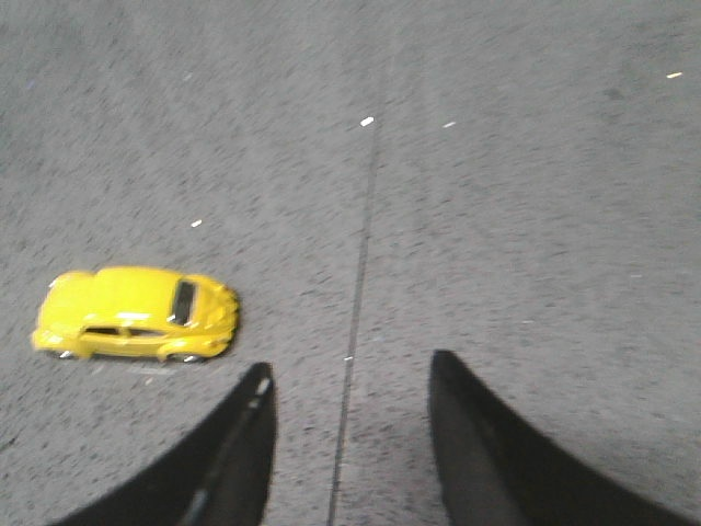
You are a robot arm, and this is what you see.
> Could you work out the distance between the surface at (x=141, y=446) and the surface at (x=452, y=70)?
33.6 cm.
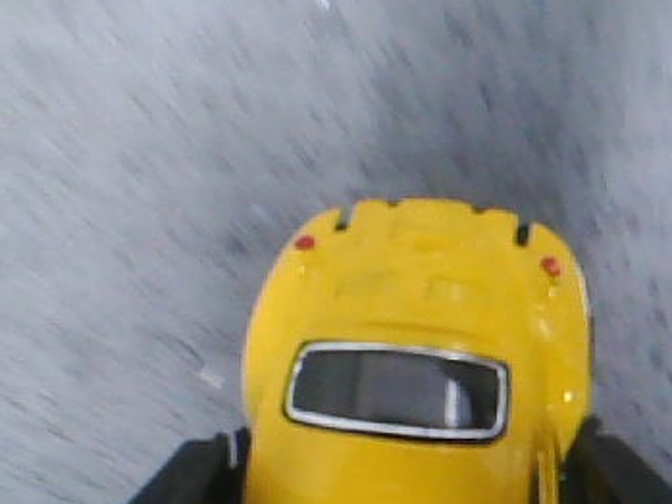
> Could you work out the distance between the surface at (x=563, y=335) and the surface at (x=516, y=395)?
1.3 cm.
